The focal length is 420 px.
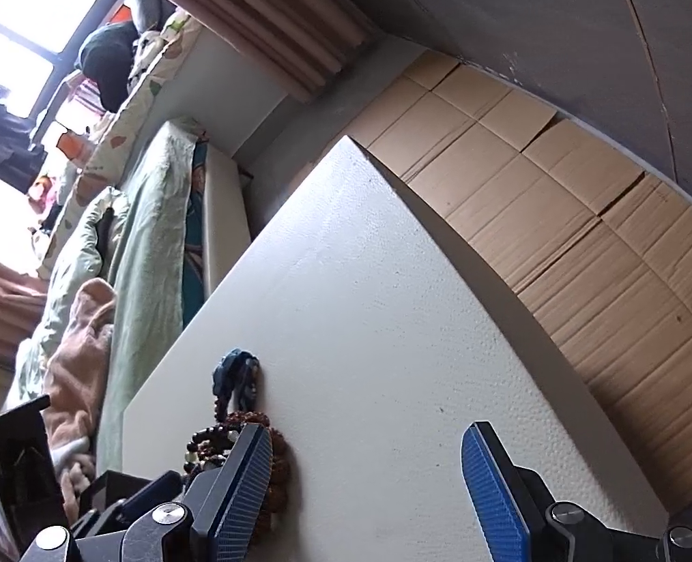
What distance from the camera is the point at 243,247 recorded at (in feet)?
3.808

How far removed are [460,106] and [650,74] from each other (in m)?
0.635

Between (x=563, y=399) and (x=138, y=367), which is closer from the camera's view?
(x=563, y=399)

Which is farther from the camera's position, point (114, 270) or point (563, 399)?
point (114, 270)

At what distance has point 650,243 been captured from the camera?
519mm

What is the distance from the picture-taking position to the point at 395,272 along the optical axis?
0.233m

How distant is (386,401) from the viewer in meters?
0.199

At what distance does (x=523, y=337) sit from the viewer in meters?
0.191

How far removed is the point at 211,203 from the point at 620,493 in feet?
4.068

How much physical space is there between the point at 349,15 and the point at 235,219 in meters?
0.950

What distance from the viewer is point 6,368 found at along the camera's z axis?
1925mm

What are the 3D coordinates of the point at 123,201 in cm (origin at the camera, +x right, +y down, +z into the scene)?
(-66.9, -25.4, 113.3)

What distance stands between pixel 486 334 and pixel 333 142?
130.3 cm

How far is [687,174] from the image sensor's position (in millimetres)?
463

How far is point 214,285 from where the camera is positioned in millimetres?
896

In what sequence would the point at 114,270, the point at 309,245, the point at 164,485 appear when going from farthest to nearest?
1. the point at 114,270
2. the point at 309,245
3. the point at 164,485

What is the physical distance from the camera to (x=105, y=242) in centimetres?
97.3

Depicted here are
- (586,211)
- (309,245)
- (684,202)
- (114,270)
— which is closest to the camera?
(309,245)

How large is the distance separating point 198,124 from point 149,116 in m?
0.218

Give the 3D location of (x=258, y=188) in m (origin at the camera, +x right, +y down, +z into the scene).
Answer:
(-0.349, -0.373, 1.634)

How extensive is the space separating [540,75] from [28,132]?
2.499 metres

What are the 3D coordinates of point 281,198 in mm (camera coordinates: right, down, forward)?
(-225, -290, 1447)

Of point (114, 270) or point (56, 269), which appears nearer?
point (114, 270)
